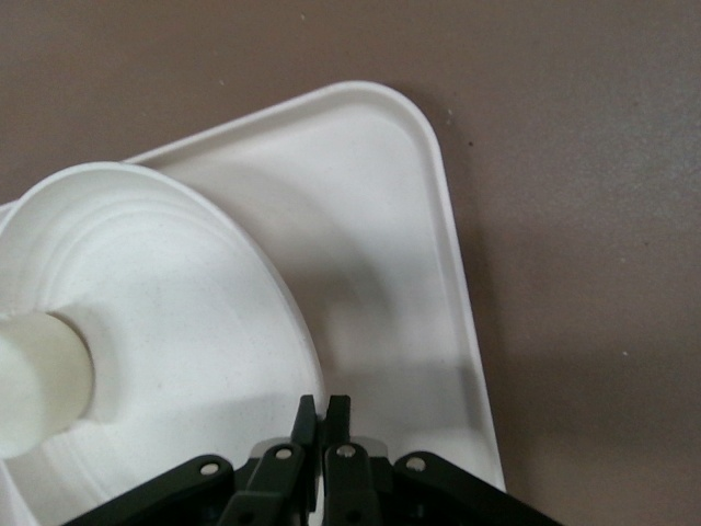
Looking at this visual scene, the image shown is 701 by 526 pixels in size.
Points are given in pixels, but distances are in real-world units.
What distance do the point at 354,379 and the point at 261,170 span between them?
9.5 centimetres

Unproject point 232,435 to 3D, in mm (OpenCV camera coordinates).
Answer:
(-54, 77, 190)

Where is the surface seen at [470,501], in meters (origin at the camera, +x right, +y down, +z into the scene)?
(0.026, 0.053, 0.095)

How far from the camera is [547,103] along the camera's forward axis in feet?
0.47

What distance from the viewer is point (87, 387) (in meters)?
0.21

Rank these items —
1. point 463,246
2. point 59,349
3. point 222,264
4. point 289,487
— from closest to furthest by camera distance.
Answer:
point 289,487, point 463,246, point 222,264, point 59,349

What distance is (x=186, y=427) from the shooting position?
200 mm

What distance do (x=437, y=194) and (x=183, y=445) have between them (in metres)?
0.17

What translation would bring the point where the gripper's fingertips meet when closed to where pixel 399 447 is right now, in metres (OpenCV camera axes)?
(0.029, 0.013, 0.004)

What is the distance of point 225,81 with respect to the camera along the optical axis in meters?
0.18

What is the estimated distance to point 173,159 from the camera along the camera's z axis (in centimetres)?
19.0

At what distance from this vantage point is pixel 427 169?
15.4cm

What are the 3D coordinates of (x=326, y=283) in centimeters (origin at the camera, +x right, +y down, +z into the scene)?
(-1.1, 0.8, 17.2)

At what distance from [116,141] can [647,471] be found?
0.26 metres

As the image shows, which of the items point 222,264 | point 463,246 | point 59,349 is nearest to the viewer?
point 463,246

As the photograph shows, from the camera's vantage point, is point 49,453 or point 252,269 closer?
point 252,269

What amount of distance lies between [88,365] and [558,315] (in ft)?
0.72

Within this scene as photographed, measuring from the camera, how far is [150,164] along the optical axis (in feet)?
0.64

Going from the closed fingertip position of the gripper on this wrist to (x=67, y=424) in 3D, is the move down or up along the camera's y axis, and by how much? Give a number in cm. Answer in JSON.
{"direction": "down", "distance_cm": 2.0}

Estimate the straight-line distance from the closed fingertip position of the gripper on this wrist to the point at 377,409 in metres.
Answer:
0.02

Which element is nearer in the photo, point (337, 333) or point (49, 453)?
point (337, 333)

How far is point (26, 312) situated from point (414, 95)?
0.714 ft

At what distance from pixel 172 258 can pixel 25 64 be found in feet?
0.48

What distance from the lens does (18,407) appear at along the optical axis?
7.39 inches

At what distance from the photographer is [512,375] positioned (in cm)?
15.5

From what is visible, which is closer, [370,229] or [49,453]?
[370,229]

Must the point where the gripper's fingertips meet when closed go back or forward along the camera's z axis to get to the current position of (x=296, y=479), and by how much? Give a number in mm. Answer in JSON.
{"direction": "back", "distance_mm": 58}
